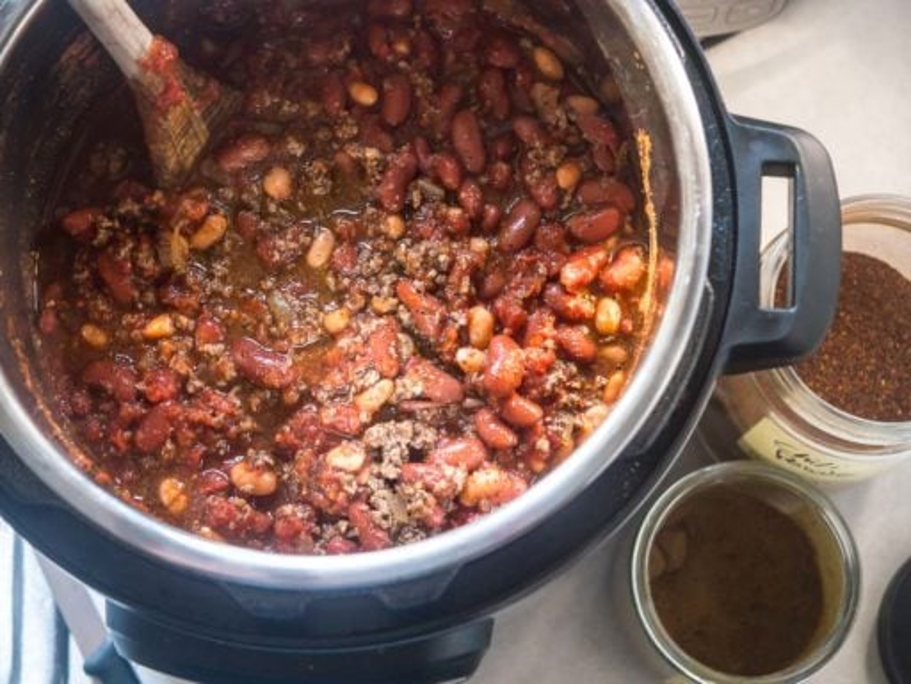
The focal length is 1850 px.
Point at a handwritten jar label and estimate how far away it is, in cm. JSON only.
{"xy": [805, 455], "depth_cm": 65.6}
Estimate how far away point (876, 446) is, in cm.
63.6
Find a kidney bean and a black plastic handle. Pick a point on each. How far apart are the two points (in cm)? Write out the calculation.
Kidney bean: at (262, 364), depth ~ 61.8 cm
Black plastic handle: at (806, 255), depth ~ 56.7 cm
Difference in the image plane ~ 17.5 cm
Depth difference = 61.8 - 56.7 = 5.1 cm
Straight-line distance = sqrt(difference in the image plane**2 + depth difference**2) = sqrt(17.5**2 + 5.1**2) = 18.2 cm
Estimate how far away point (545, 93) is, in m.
0.646
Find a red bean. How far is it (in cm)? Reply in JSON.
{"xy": [397, 180], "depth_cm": 63.3}
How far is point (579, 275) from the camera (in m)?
0.617
